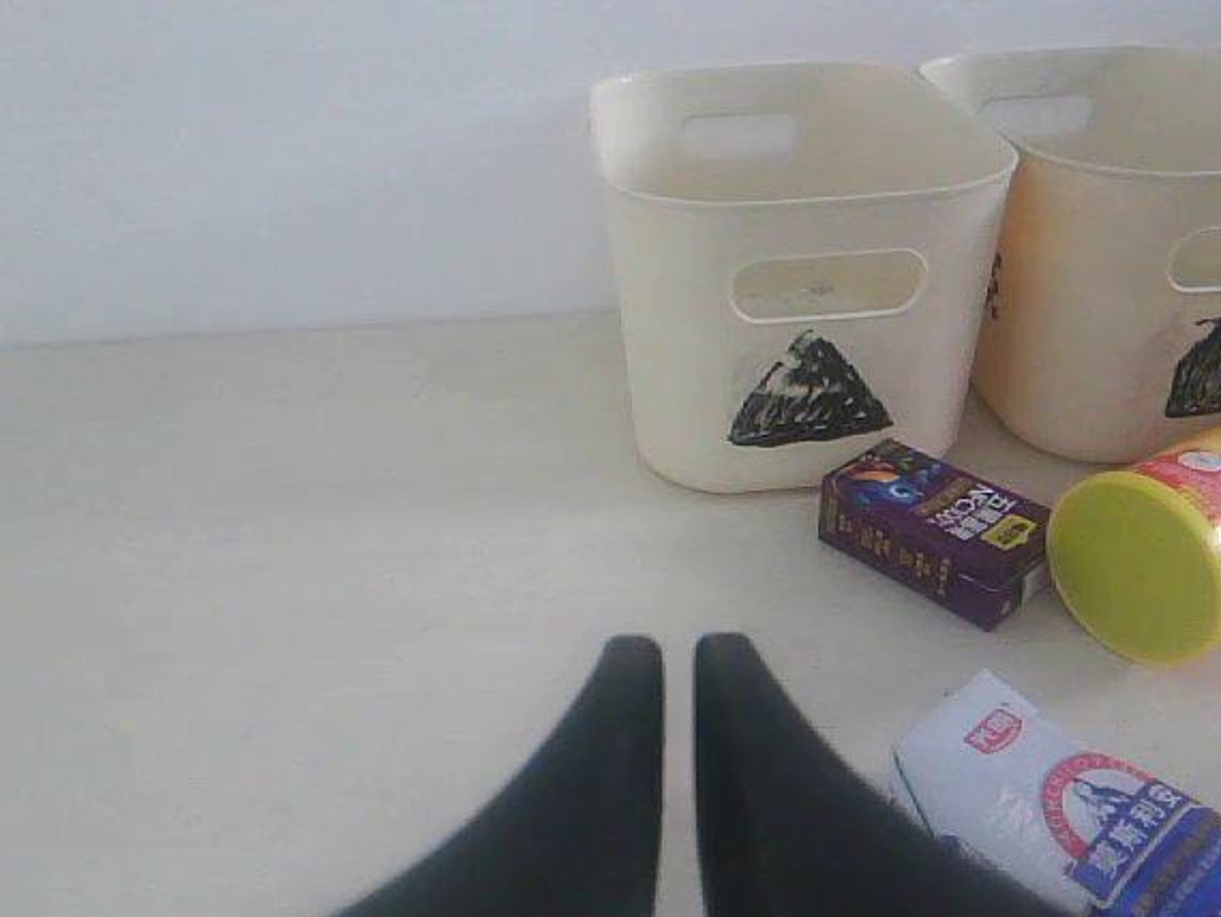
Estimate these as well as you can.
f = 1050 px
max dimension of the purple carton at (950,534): 9 centimetres
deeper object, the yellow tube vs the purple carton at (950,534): the purple carton
